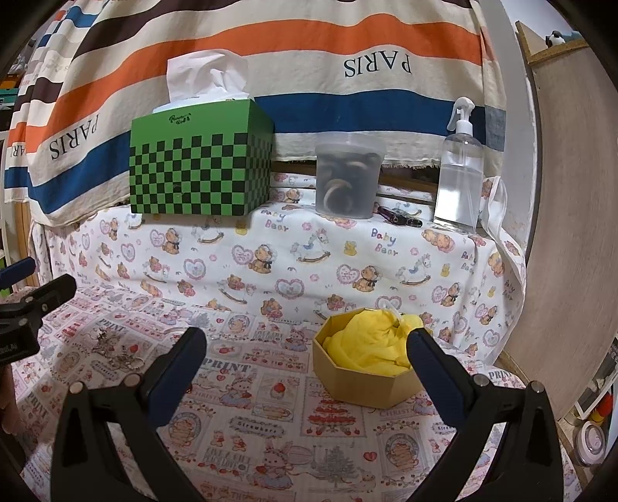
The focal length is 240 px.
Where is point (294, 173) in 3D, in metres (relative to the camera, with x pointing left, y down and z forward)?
(0.022, -0.141, 0.367)

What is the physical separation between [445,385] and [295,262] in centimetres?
23.6

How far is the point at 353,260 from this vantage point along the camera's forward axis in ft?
0.93

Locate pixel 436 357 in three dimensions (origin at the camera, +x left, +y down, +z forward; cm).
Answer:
(-4.9, 3.7, 7.5)

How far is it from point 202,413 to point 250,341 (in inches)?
4.49

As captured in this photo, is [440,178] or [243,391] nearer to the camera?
[243,391]

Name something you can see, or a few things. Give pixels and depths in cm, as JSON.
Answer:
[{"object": "hexagonal box", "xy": [363, 390], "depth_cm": 17.5}]

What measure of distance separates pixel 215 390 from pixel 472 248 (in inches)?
13.47

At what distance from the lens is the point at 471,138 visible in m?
0.24

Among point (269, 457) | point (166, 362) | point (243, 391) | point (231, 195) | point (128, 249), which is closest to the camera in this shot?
point (166, 362)

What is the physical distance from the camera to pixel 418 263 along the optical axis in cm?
26.7

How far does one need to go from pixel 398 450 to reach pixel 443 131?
413 millimetres

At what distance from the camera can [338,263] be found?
28.7 centimetres

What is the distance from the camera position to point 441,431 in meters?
0.14

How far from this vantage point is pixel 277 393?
0.19m

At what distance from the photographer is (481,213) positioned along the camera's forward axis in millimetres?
278

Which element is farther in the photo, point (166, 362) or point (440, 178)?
point (440, 178)

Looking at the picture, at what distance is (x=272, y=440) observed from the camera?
0.14 meters
